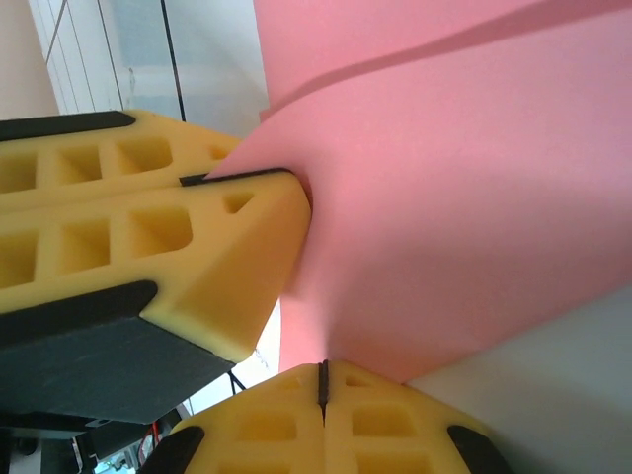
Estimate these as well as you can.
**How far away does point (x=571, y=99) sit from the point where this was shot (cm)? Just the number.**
4.2

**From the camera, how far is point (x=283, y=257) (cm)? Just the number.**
8.2

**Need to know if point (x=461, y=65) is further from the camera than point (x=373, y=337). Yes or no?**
no

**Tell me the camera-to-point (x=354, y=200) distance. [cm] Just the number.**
7.4

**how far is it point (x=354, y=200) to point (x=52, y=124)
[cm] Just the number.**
6.3

